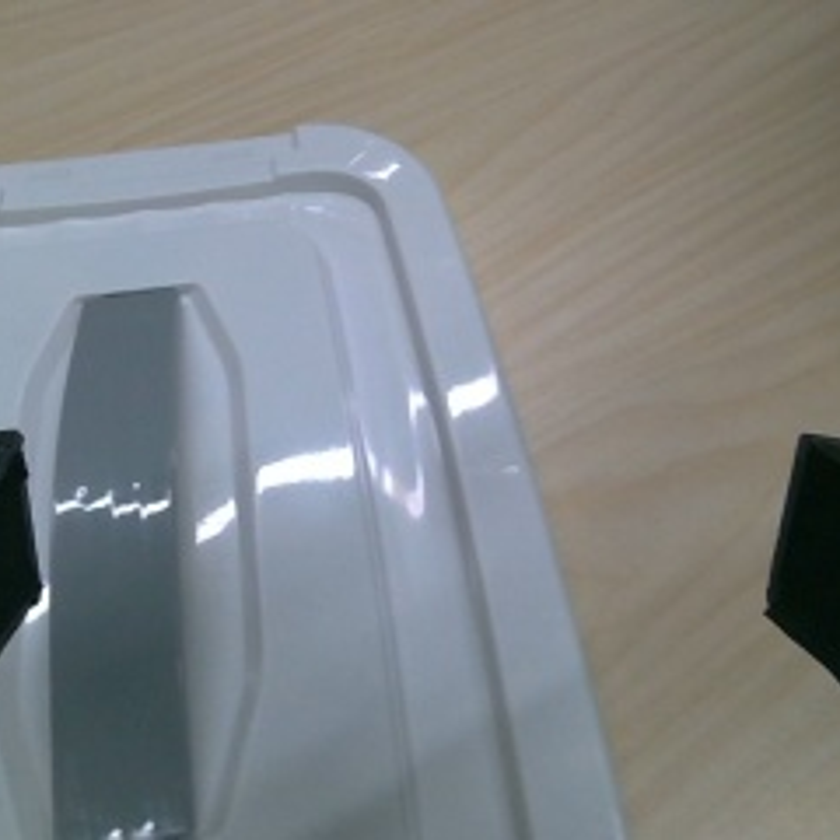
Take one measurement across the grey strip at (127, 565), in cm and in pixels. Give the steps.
Actual size ≈ 2.4 cm
Edge pixels: (54, 568), (177, 564)
Size in the image = √((177 - 54)² + (568 - 564)²) = 123 px
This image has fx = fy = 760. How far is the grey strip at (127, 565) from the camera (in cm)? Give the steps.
Depth = focal length · actual size / size in the image = 760 · 2.4 / 123 = 14.8 cm
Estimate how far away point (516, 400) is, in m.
0.186
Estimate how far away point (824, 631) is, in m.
0.083
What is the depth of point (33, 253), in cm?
21.4
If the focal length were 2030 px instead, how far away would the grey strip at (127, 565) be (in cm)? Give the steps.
Depth = focal length · actual size / size in the image = 2030 · 2.4 / 123 = 39.6 cm
